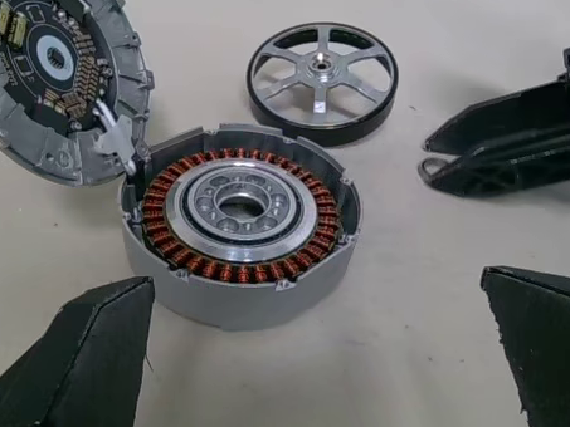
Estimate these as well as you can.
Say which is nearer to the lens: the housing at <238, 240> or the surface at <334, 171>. the housing at <238, 240>
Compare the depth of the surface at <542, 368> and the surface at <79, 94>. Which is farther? the surface at <79, 94>
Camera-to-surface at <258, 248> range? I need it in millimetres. around 162 millimetres
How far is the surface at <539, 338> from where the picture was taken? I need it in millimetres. around 86 millimetres
